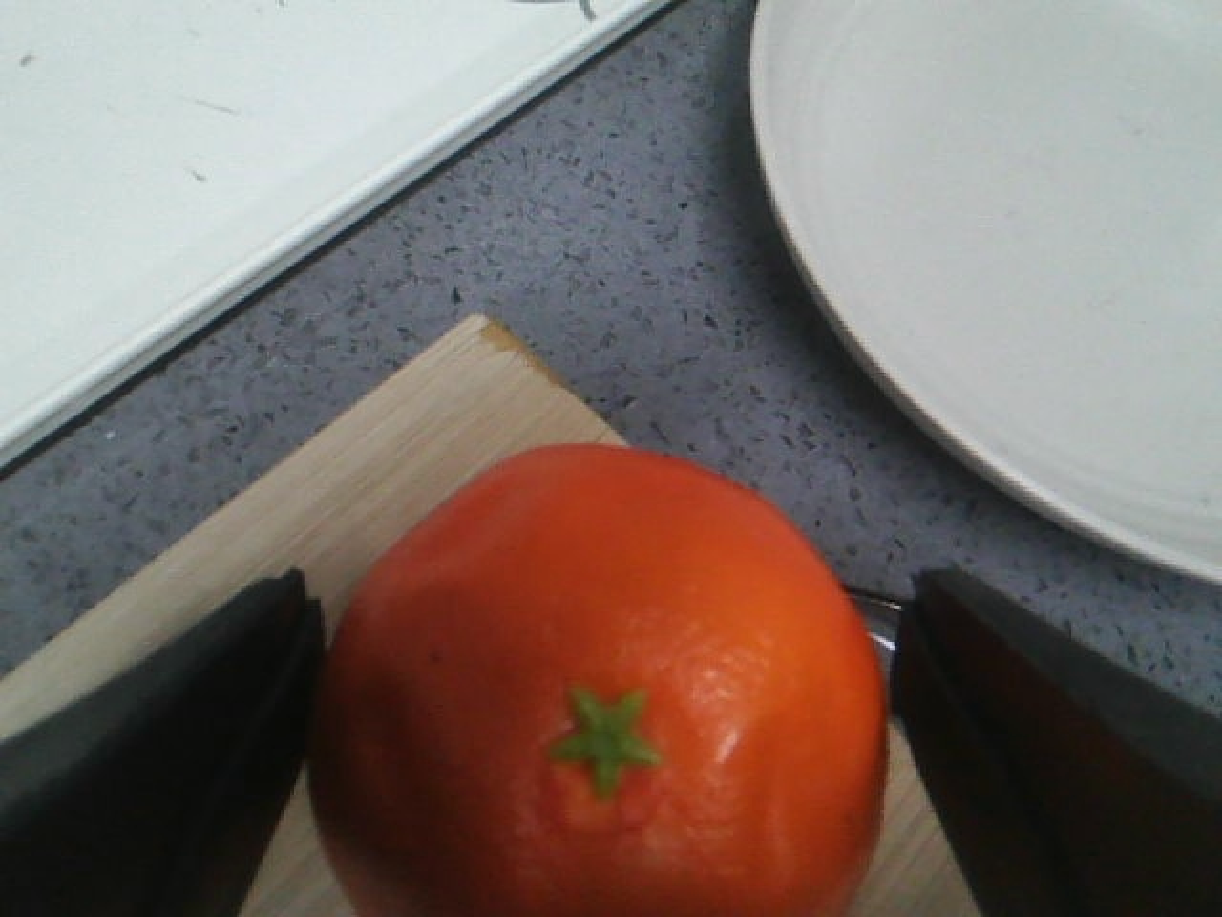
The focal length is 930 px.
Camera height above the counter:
6.5 inches.
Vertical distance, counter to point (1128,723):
3.6 inches.
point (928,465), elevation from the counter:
0.0 inches.
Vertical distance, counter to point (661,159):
0.0 inches.
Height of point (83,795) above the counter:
3.4 inches.
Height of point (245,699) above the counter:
2.5 inches.
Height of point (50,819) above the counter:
3.5 inches.
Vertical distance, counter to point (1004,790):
2.9 inches.
